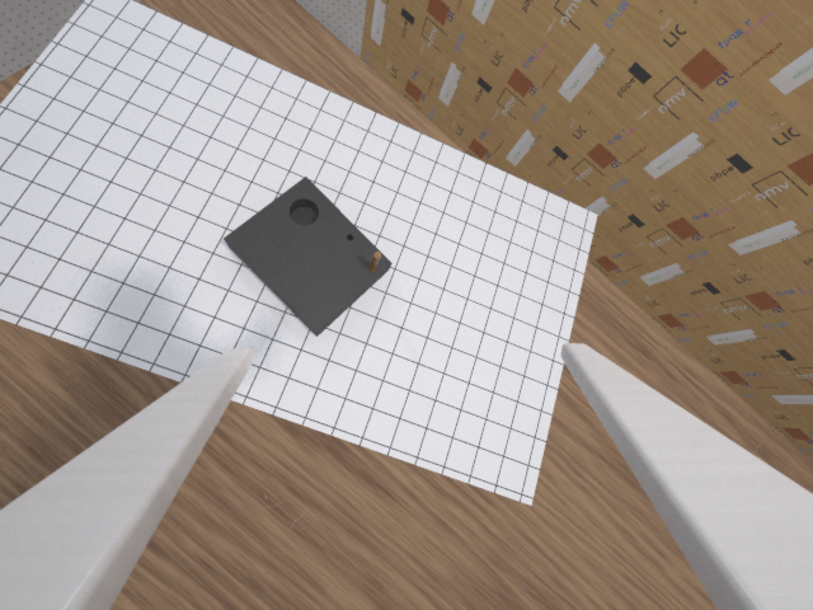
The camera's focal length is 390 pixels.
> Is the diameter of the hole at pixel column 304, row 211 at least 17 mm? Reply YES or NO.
YES
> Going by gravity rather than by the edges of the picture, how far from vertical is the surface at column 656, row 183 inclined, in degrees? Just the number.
0
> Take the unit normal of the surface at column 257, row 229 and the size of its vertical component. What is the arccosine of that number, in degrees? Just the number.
0
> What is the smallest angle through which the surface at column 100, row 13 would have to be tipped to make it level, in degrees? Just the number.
0
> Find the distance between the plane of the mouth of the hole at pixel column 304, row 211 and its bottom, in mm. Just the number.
18
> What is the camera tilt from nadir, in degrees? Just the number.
18
